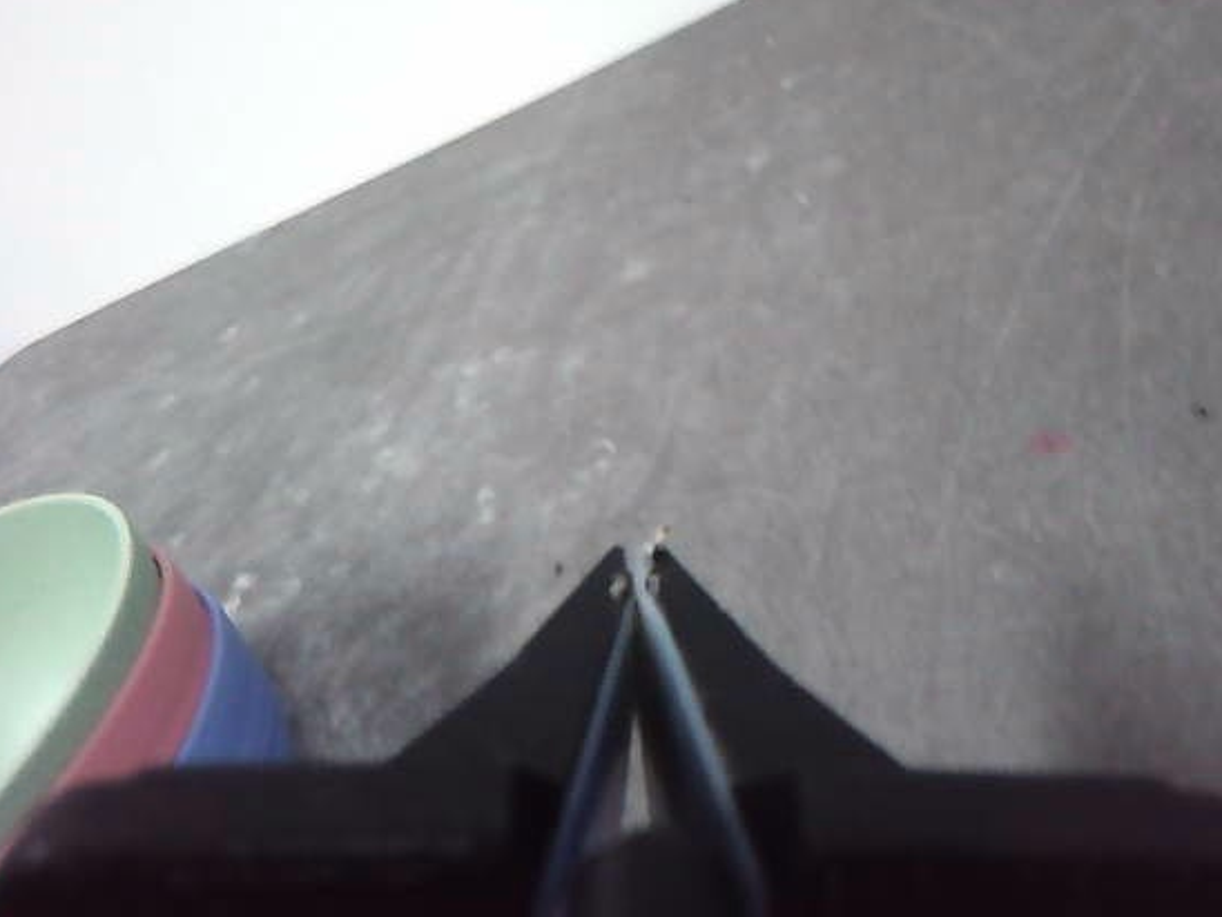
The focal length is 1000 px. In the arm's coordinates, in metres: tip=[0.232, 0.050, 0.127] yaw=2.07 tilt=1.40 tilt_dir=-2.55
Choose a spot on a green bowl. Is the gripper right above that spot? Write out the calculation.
Green bowl: pixel (7, 652)
Going straight down, the gripper lands: below the picture
Error right in the picture ≈ -0.238 m
Error up in the picture ≈ 0.128 m
Picture right, in the arm's axes = (cos(yaw), sin(yaw)) = (cos(2.07), sin(2.07)) = (-0.479, 0.878)
Picture up, in the arm's axes = (-sin(yaw), cos(yaw)) = (-0.878, -0.479)
Move = error right × picture right + error up × picture up = -0.238 × (-0.479, 0.878) + 0.128 × (-0.878, -0.479) = (0.002, -0.270) m
Target = tip + move = (0.232, 0.050) + (0.002, -0.270) = (0.234, -0.220) m
Distance to move = √(0.002² + (-0.270)²) = 0.270 m
Lined up (within 0.02 m)? 0.270 ≥ 0.02, so no
